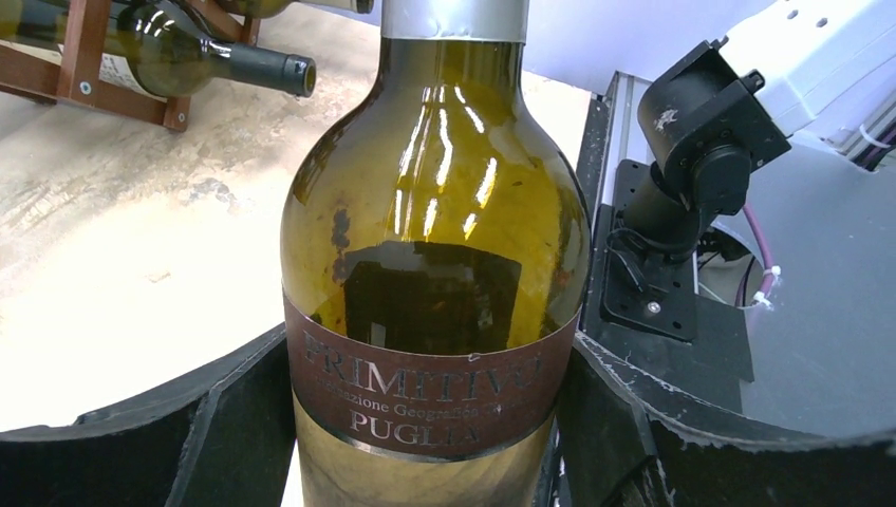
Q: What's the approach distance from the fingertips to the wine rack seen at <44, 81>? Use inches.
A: 6.9 in along the approach axis.
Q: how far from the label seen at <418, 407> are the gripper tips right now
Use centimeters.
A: It's 5.8 cm.
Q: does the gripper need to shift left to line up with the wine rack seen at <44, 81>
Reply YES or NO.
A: YES.
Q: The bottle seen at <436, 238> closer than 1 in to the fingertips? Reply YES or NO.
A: NO.
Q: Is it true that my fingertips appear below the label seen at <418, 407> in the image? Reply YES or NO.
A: NO.
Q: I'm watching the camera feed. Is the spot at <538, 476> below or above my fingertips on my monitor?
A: The spot at <538, 476> appears below the fingertips in the photo.
